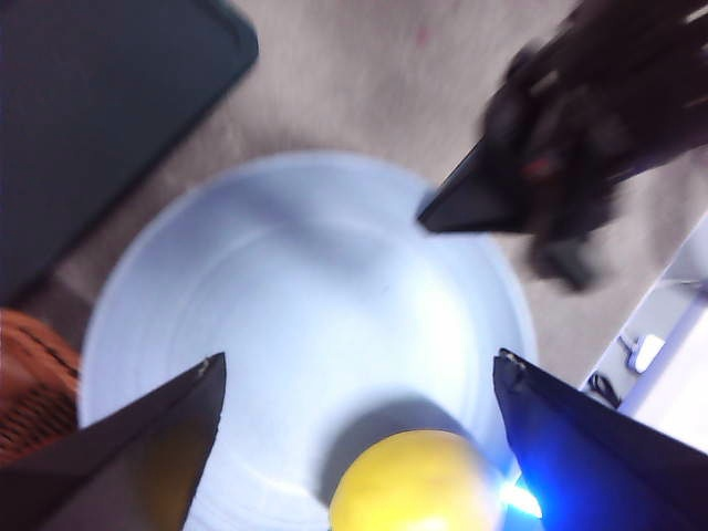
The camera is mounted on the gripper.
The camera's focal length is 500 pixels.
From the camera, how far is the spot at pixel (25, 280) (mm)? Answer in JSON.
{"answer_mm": 320}
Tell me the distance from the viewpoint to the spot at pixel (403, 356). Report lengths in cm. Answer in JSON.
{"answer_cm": 33.4}
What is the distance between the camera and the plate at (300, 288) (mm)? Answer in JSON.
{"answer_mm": 334}
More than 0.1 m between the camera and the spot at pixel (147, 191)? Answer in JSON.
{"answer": true}
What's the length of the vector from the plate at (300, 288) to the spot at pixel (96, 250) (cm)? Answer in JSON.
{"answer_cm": 13.6}
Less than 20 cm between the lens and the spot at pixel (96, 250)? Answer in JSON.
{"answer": false}
